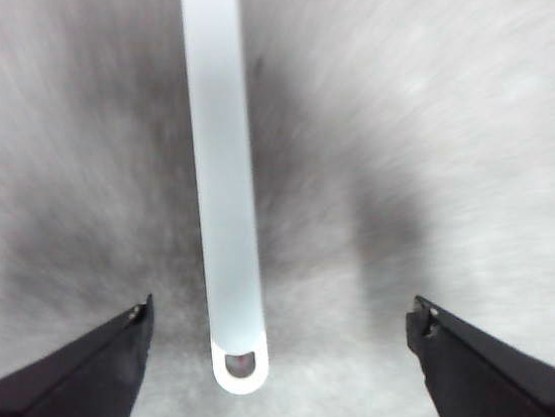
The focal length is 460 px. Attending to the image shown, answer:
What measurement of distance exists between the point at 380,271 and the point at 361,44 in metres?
0.094

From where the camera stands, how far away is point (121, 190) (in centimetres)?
16.7

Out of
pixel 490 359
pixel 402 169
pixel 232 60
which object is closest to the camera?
pixel 490 359

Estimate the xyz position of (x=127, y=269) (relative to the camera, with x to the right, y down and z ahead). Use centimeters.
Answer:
(-5.3, 2.1, 16.2)

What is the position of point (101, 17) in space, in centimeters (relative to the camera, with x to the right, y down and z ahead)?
(-6.6, -7.1, 17.5)

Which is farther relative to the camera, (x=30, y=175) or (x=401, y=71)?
(x=401, y=71)

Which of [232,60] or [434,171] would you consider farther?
[434,171]

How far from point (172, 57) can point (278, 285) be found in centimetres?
9.6

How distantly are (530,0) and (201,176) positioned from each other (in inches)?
6.88

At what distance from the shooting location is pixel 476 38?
0.670 feet

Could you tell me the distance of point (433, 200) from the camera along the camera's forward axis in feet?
0.617

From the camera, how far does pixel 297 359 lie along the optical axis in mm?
167

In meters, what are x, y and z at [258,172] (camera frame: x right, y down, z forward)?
(-0.007, -0.014, 0.177)

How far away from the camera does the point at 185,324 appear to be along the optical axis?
163mm

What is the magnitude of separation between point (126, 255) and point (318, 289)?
7.1 centimetres

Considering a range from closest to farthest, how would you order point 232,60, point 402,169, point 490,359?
point 490,359, point 232,60, point 402,169

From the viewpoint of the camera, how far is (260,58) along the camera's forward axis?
18.5 cm

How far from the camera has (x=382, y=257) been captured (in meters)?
0.180

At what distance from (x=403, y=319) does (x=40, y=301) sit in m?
0.131

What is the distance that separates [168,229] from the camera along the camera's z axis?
167mm

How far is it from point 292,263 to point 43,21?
0.127 metres

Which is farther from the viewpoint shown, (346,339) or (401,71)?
(401,71)

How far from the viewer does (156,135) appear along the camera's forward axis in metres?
0.172
